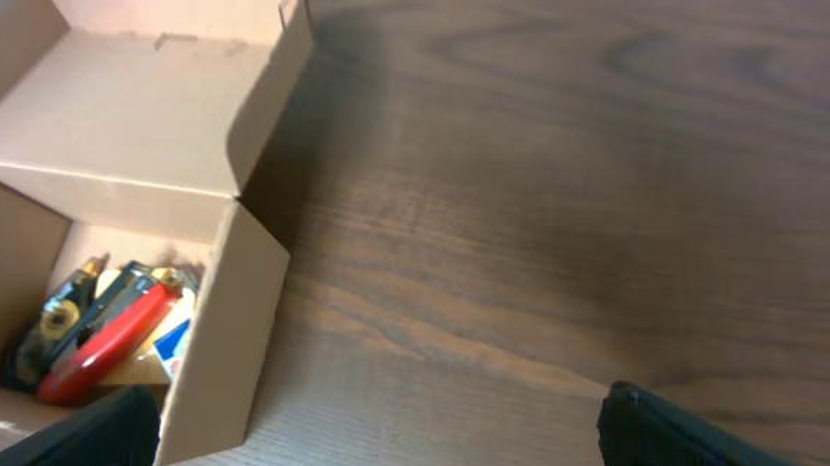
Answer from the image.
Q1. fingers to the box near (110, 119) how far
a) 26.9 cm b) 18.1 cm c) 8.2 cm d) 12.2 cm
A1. a

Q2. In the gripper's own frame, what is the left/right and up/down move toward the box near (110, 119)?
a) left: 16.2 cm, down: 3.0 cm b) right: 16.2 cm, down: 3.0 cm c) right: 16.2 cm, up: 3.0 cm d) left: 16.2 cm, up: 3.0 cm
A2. d

